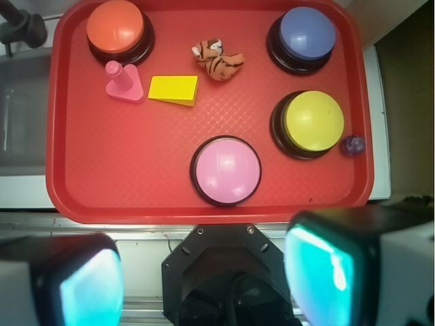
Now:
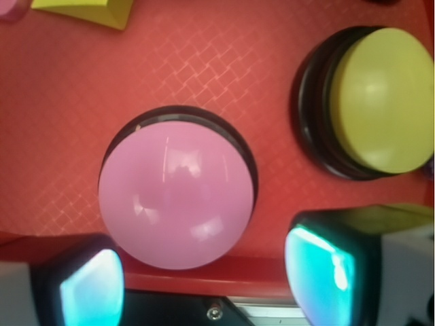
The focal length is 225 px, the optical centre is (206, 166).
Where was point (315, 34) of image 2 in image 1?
[276, 98]
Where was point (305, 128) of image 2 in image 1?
[278, 140]
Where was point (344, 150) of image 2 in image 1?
[294, 144]
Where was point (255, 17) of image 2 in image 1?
[249, 94]
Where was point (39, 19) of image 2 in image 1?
[153, 103]
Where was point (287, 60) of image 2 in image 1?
[265, 111]
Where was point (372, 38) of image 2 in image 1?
[297, 98]
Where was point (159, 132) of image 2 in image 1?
[219, 145]
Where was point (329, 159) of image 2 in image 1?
[291, 150]
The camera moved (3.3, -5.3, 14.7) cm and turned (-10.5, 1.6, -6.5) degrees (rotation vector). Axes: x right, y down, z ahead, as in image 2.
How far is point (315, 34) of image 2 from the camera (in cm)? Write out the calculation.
Match in image 1: (276, 98)
Lens distortion: too large to triangulate
Estimated depth ≈ 12.3 cm
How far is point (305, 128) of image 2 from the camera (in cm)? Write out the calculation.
Match in image 1: (278, 140)
Lens distortion: small
With the camera's turn undone = (278, 140) rotated by (10.5, -1.6, 6.5) degrees = (278, 106)
Parallax in x = 278 - 305 = -27 px
Pixels from centre = 278 - 206 = 72 px
Depth = (focal length · move right - pixels from centre · move ahead) / parallax = (225 · 3.3 - 72 · 14.7) / (-27) = (742.5 - 1058.4) / (-27) = -315.9 / (-27) = 11.7 cm
